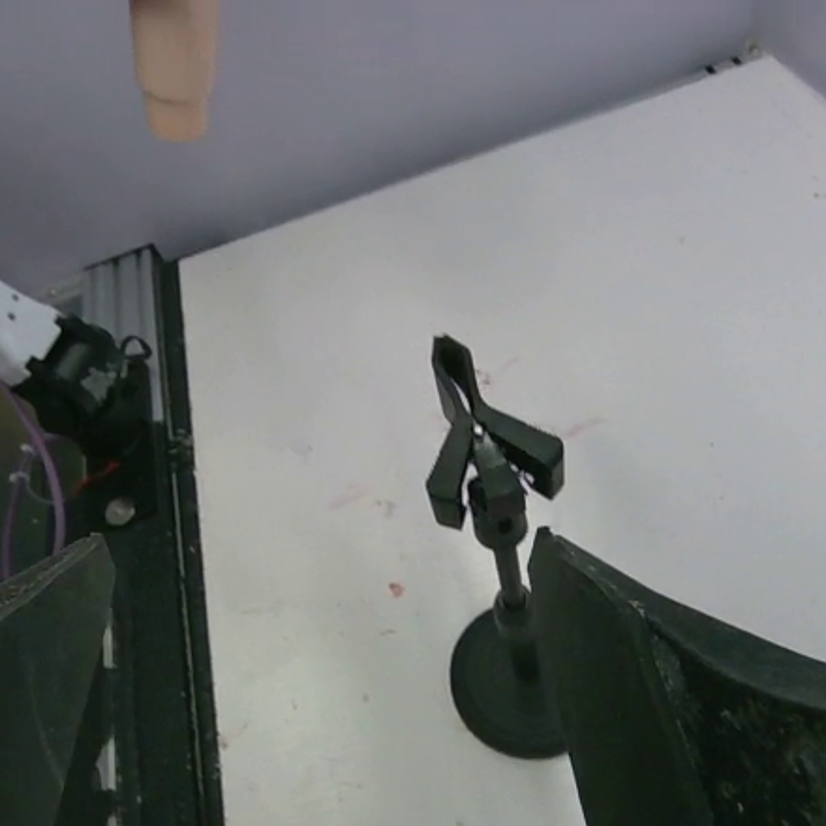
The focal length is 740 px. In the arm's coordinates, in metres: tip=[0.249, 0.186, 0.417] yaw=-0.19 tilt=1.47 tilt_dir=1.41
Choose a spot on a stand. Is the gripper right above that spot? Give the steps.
Stand: pixel (502, 689)
Going straight down, the gripper lands at: (497, 824)
Offset right in the picture ≈ 0.013 m
Offset up in the picture ≈ 0.082 m
Picture right, in the arm's axes = (cos(yaw), sin(yaw)) = (cos(-0.19), sin(-0.19)) = (0.982, -0.189)
Picture up, in the arm's axes = (-sin(yaw), cos(yaw)) = (0.189, 0.982)
Move = offset right · picture right + offset up · picture up = 0.013 · (0.982, -0.189) + 0.082 · (0.189, 0.982) = (0.028, 0.078) m
Target = tip + move = (0.249, 0.186) + (0.028, 0.078) = (0.277, 0.264) m
Distance to move = √(0.028² + 0.078²) = 0.083 m
Lined up (within 0.02 m)? 0.083 ≥ 0.02, so no
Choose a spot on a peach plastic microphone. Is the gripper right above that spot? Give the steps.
Peach plastic microphone: pixel (171, 29)
Going straight down, the gripper lands at: (497, 824)
Offset right in the picture ≈ -0.054 m
Offset up in the picture ≈ 0.203 m
Picture right, in the arm's axes = (cos(yaw), sin(yaw)) = (cos(-0.19), sin(-0.19)) = (0.982, -0.189)
Picture up, in the arm's axes = (-sin(yaw), cos(yaw)) = (0.189, 0.982)
Move = offset right · picture right + offset up · picture up = -0.054 · (0.982, -0.189) + 0.203 · (0.189, 0.982) = (-0.015, 0.210) m
Target = tip + move = (0.249, 0.186) + (-0.015, 0.210) = (0.234, 0.396) m
Distance to move = √((-0.015)² + 0.210²) = 0.211 m
Lined up (within 0.02 m)? 0.211 ≥ 0.02, so no
